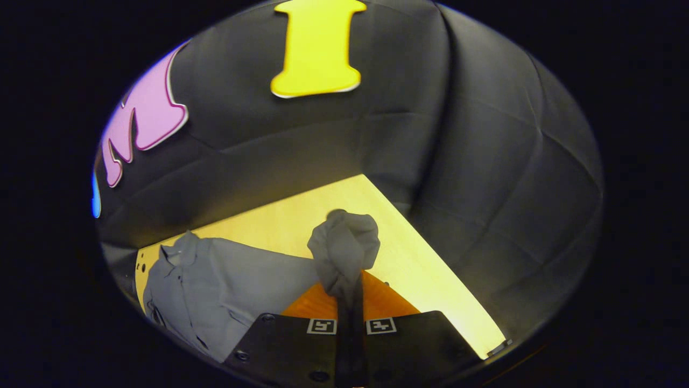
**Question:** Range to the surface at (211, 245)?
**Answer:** Looks like 33.5 cm.

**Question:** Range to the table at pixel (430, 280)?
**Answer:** Looks like 25.4 cm.

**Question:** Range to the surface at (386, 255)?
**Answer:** Looks like 31.8 cm.

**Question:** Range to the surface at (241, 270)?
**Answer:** Looks like 30.9 cm.

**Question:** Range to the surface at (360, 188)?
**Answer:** Looks like 49.7 cm.

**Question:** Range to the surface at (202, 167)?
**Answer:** Looks like 27.3 cm.

